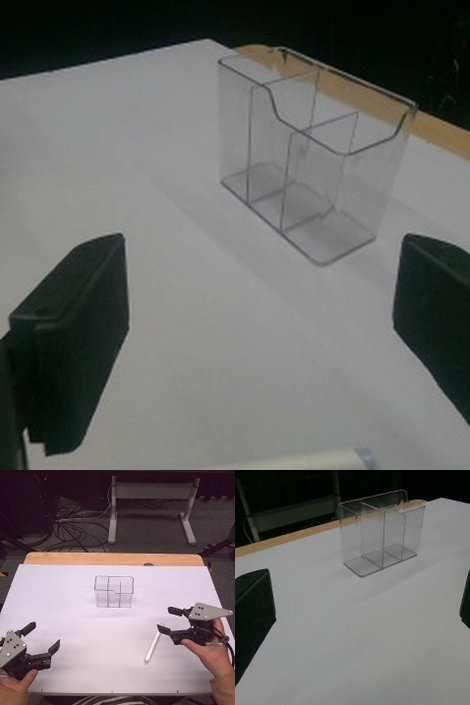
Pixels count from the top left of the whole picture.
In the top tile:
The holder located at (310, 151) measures 13.2 cm across.
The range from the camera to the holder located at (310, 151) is 25.1 cm.
